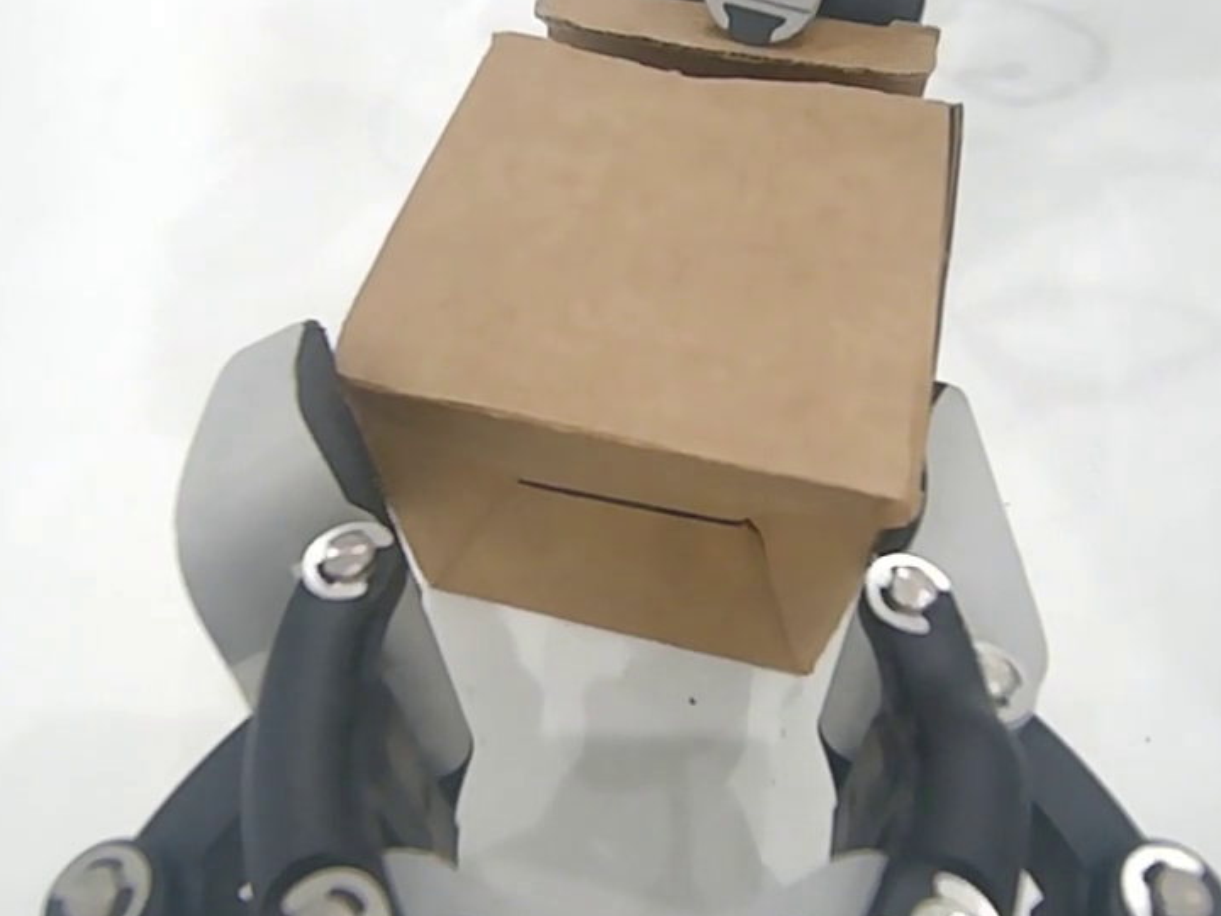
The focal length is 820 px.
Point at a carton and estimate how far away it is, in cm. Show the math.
Pixel: (680, 250)
Opposite edges: (353, 304), (932, 397)
Size in pixels = √((932 - 353)² + (397 - 304)²) = 586 px
Actual size ≈ 7.8 cm
Distance = focal length × actual size / size in pixels = 820 × 7.8 / 586 = 10.9 cm
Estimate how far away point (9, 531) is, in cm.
17.4
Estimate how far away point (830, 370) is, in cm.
10.5
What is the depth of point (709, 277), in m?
0.114
